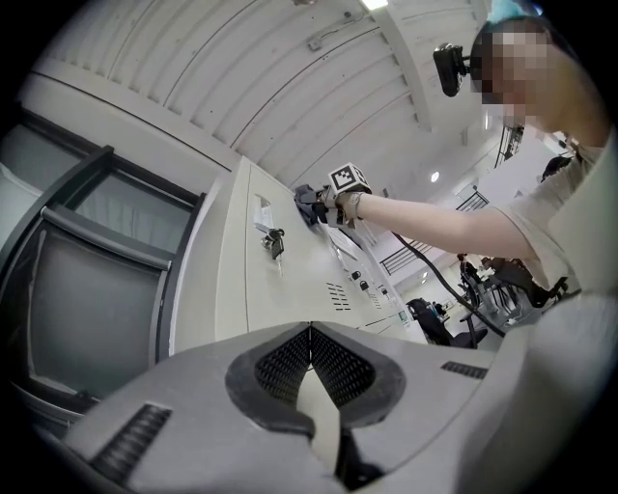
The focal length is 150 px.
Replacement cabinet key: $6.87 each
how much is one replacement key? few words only $6.87 each
Estimate how far from the lens point (271,267) is. 19.9 cm.
Is the locker door seen at (291,290) farther from the camera than the spot seen at (307,208)? Yes or no? No.
How far away from the viewer does point (244,142) sit? 110.3 cm.
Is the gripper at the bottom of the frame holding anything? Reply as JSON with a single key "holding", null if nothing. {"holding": null}
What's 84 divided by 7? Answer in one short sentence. 84 divided by 7 is 12.
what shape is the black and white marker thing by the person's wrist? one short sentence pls It's a cube.
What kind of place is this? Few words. Indoor room with pale metal cabinets
